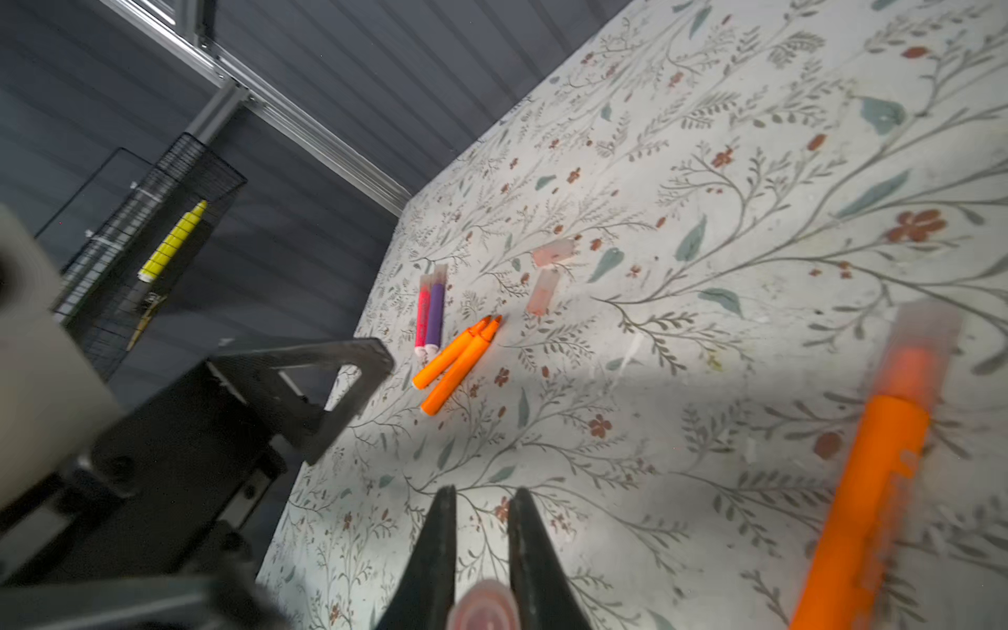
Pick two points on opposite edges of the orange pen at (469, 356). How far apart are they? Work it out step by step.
Actual span ≈ 11.6 cm
Endpoints: (426, 412), (500, 317)
Apparent span = √((500 − 426)² + (412 − 317)²) = 120 px
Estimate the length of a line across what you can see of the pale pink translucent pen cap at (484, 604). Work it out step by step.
Actual span ≈ 1.0 cm
Endpoints: (455, 604), (516, 604)
Apparent span = 516 − 455 = 61 px
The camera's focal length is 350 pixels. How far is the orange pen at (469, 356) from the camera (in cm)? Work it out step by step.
Distance from the camera = focal length × actual span ÷ apparent span = 350 × 11.6 ÷ 120 = 33.8 cm
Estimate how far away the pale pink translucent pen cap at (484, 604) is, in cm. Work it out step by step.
Distance from the camera = focal length × actual span ÷ apparent span = 350 × 1.0 ÷ 61 = 5.7 cm
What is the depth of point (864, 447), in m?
0.124
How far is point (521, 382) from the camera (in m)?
0.283
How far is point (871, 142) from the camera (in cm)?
17.1
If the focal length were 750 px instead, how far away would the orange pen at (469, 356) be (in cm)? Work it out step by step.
Distance from the camera = focal length × actual span ÷ apparent span = 750 × 11.6 ÷ 120 = 72.5 cm
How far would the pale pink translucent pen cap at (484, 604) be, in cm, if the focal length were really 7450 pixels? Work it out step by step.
Distance from the camera = focal length × actual span ÷ apparent span = 7450 × 1.0 ÷ 61 = 122.1 cm
